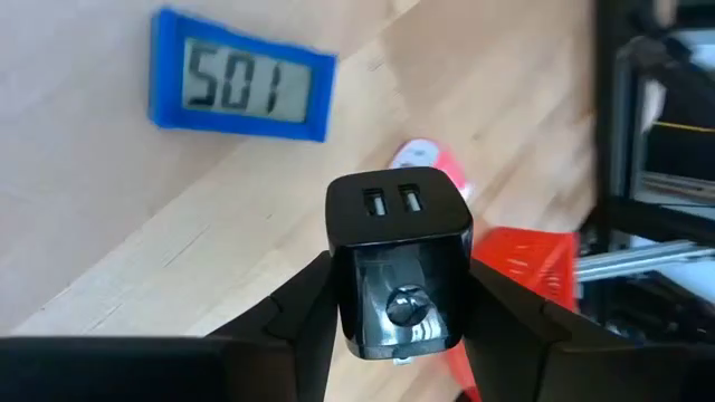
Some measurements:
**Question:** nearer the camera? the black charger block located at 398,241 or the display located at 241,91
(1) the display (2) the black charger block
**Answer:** 2

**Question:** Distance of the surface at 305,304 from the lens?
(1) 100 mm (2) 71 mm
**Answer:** 2

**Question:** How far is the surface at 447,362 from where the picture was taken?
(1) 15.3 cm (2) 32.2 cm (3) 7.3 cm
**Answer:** 2

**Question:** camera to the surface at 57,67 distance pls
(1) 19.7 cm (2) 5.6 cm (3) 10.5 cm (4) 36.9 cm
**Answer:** 3

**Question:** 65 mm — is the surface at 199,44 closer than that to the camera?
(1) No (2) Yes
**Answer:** 1

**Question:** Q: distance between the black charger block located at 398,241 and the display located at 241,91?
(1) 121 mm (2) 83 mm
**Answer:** 2

